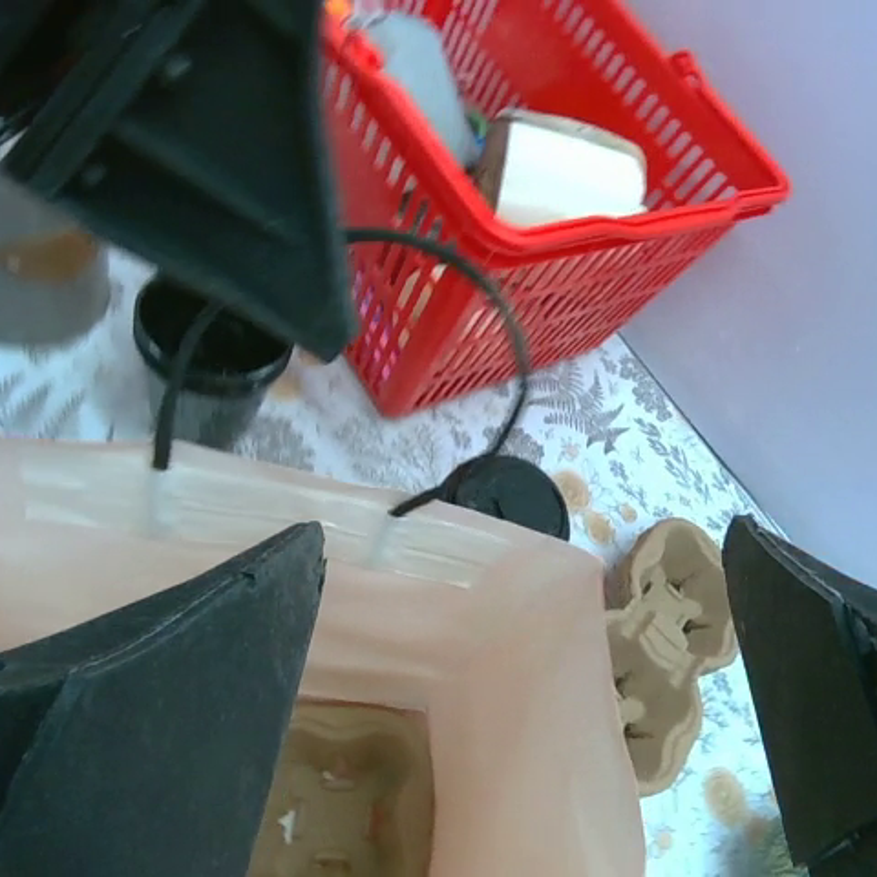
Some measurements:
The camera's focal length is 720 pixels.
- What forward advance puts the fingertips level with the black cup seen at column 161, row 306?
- Approximately 25.5 centimeters.
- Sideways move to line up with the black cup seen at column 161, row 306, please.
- 21.9 centimeters left, roughly.
